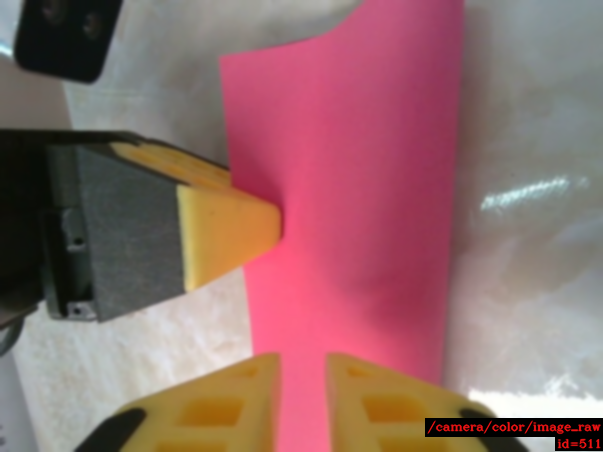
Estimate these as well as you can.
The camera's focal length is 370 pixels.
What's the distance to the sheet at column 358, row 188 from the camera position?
Approximately 12.7 cm.
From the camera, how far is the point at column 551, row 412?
The point at column 551, row 412 sits about 11.2 cm away.
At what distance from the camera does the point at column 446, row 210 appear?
Maybe 11.8 cm.
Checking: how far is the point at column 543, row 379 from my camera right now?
It's about 11.1 cm away.
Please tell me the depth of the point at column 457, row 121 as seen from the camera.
Approximately 11.4 cm.
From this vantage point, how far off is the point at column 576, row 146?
About 9.6 cm.
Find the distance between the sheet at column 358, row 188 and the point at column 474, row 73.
4.9 cm or so.
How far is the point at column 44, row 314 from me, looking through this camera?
Depth: 44.1 cm.
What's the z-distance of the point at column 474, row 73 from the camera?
Estimated at 10.8 cm.
